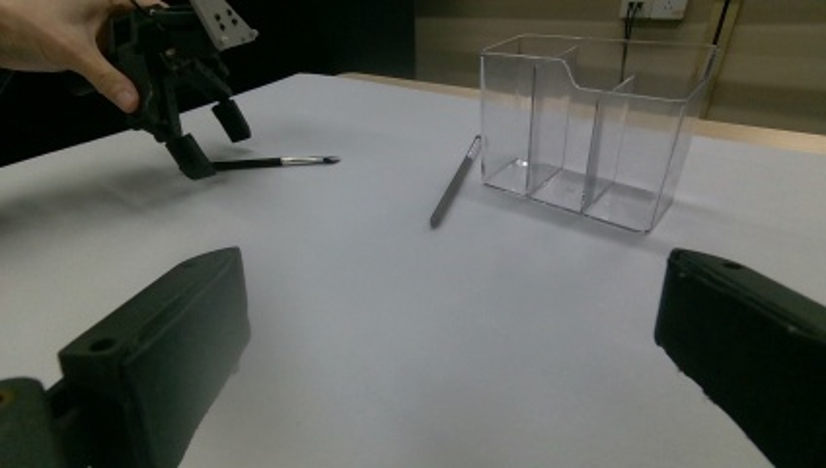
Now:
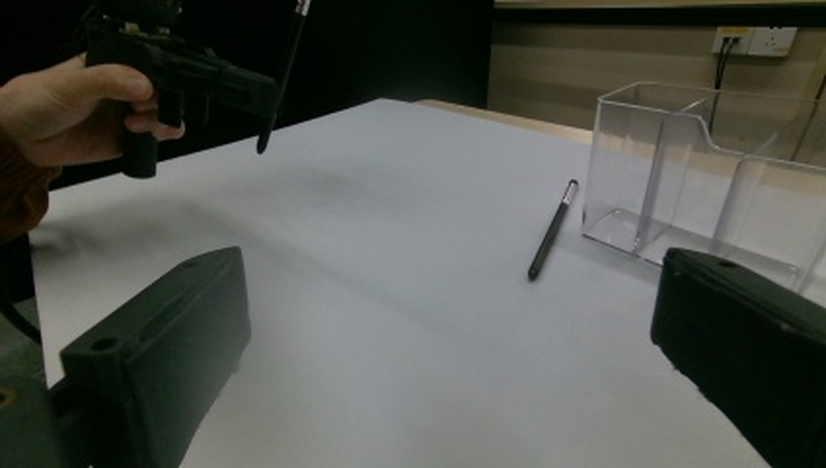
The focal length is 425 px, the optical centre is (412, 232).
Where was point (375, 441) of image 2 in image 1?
[280, 384]
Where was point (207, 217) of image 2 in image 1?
[111, 200]
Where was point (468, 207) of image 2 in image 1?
[379, 169]
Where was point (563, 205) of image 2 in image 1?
[468, 159]
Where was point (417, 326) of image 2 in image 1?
[325, 279]
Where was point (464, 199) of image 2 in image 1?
[376, 162]
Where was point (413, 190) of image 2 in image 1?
[327, 157]
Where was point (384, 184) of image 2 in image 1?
[298, 154]
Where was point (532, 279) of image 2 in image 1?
[434, 227]
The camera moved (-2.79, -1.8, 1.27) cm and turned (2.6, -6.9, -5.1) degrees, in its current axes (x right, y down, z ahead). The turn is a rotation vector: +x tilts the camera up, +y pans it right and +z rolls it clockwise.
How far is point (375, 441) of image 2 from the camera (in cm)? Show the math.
Match in image 1: (280, 384)
Lens distortion: small
With the camera's turn undone = (280, 384) rotated by (-2.6, 6.9, 5.1) degrees = (319, 391)
Disparity in x = 319 - 375 = -56 px
Pixels from centre = 319 - 412 = -93 px
Depth = (focal length × move right - pixels from centre × move ahead) / disparity = (425 × (-2.79) - (-93) × 1.27) / (-56) = (-1185.75 - (-118.11)) / (-56) = -1067.64 / (-56) = 19.1 cm
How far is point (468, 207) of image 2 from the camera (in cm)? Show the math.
Match in image 1: (379, 169)
Lens distortion: small
With the camera's turn undone = (379, 169) rotated by (-2.6, 6.9, 5.1) degrees = (435, 188)
Disparity in x = 435 - 468 = -33 px
Pixels from centre = 435 - 412 = 23 px
Depth = (focal length × move right - pixels from centre × move ahead) / disparity = (425 × (-2.79) - 23 × 1.27) / (-33) = (-1185.75 - 29.21) / (-33) = -1214.96 / (-33) = 36.8 cm
